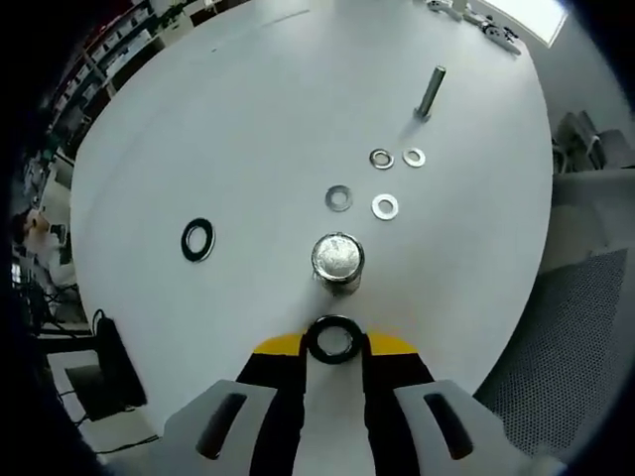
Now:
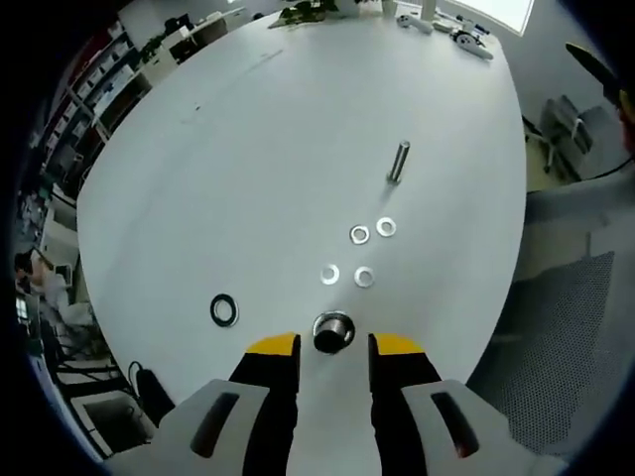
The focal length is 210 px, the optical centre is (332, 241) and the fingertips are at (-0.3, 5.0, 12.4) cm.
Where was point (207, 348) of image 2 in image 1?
[176, 290]
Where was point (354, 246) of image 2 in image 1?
[375, 170]
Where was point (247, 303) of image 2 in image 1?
[227, 230]
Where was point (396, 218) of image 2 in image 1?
[425, 150]
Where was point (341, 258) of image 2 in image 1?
[357, 181]
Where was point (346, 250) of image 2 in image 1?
[364, 173]
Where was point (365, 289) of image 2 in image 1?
[385, 221]
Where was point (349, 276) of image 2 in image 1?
[366, 203]
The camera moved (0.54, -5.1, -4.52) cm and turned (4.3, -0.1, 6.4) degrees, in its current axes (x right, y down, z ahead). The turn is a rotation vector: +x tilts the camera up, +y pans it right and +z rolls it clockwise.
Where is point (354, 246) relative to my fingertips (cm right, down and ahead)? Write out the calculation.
Same point in image 1: (375, 170)
Lens distortion: small
Without the rotation = (375, 170) rotated by (-4.3, 0.1, -6.4) degrees = (367, 183)
Shift in y = 183 − 246 = -63 px
Pixels from centre = 183 − 241 = -58 px
Depth = (focal length × move down − pixels from centre × move ahead) ÷ shift = (210 × (-5.1) − (-58) × (-4.52)) ÷ (-63) = (-1071 − 262.16) ÷ (-63) = -1333.16 ÷ (-63) = 21.2 cm
Right of the camera = (x − centre x) × depth ÷ focal length = (354 − 332) × 21.2 ÷ 210 = 2.2 cm
Down from the camera = (y − centre y) × depth ÷ focal length = (246 − 241) × 21.2 ÷ 210 = 0.5 cm
Offset = (right, down, depth) − fingertips = (2.2, 0.5, 21.2) − (-0.3, 5.0, 12.4) = (2.5, -4.5, 8.8) cm
Is that point where the fingertips would close? no
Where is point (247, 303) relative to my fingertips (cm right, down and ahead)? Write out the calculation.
Same point in image 1: (227, 230)
Lens distortion: too large to triangulate
Depth ≈ 19.2 cm
Right of the camera ≈ -8.5 cm
Down from the camera ≈ 6.2 cm
Offset = (right, down, depth) − fingertips = (-8.5, 6.2, 19.2) − (-0.3, 5.0, 12.4) = (-8.2, 1.2, 6.8) cm
Is that point where the fingertips would close? no
